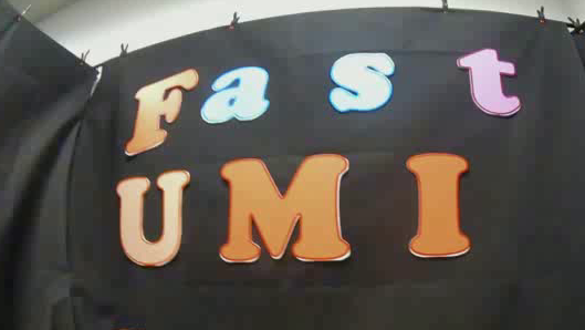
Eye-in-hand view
> Which one is deeper in the image, point column 445, row 239 or point column 160, row 319?
point column 160, row 319
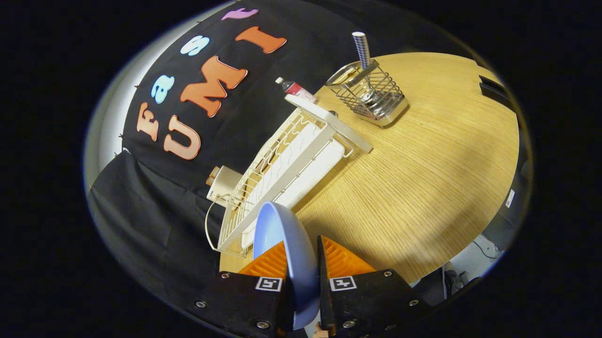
> Which one is deeper in the image, the bench seen at column 423, row 178 or point column 225, row 172?
point column 225, row 172
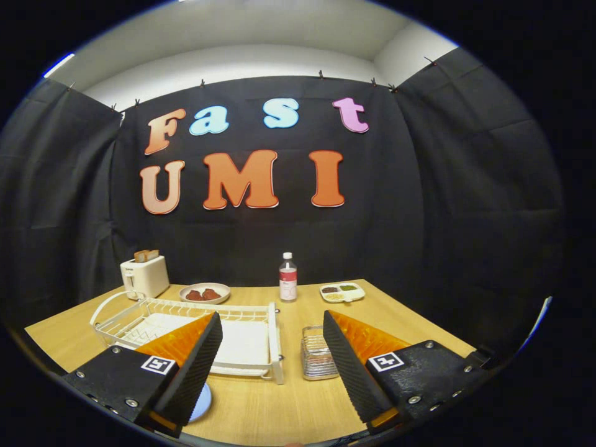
> Which one is deeper in the image, point column 387, row 249 or the white toaster seen at column 144, row 275?
point column 387, row 249
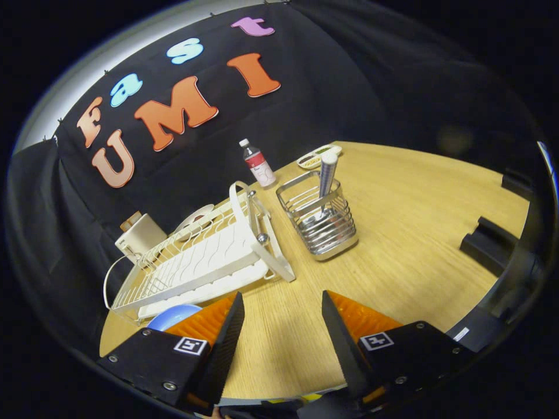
> Which one is deeper in the image, the small bottle seen at column 257, row 163 or the spoon seen at column 325, row 177?
the small bottle
